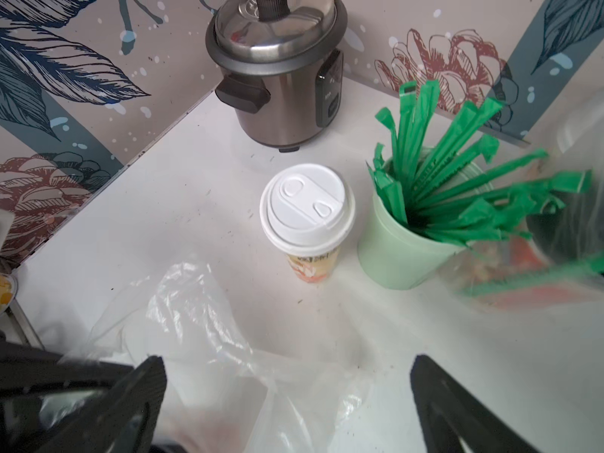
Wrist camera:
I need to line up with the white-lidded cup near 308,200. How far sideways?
right: 16 millimetres
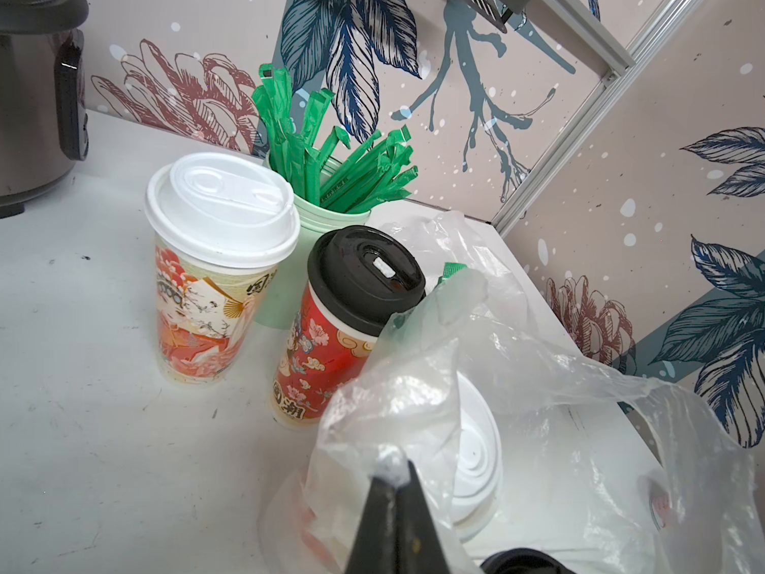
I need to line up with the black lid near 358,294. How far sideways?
left: 20 millimetres
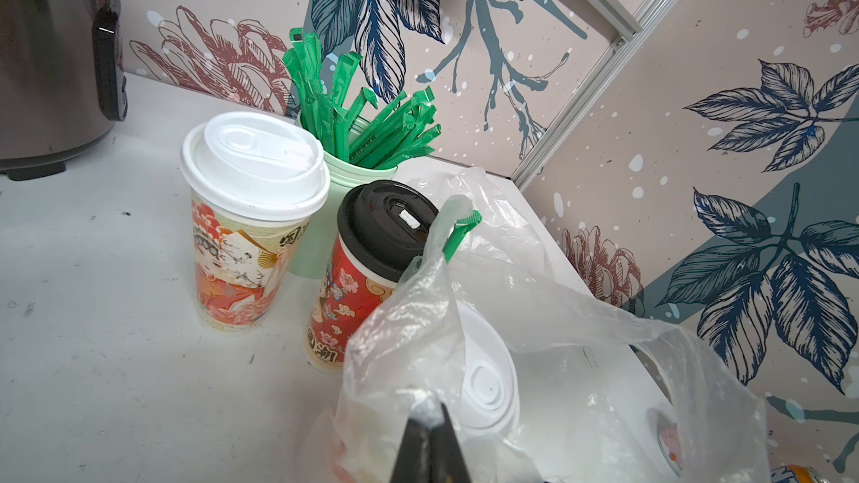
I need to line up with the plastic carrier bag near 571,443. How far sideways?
right: 186 millimetres
